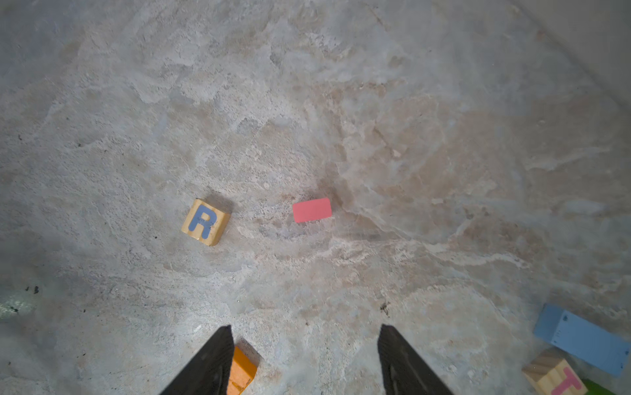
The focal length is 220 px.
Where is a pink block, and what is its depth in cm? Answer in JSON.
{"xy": [312, 210], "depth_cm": 17.4}
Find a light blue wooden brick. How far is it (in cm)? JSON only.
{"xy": [562, 328], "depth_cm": 18.2}
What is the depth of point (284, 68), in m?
0.21
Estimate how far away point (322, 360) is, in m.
0.20
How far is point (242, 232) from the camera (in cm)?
20.6
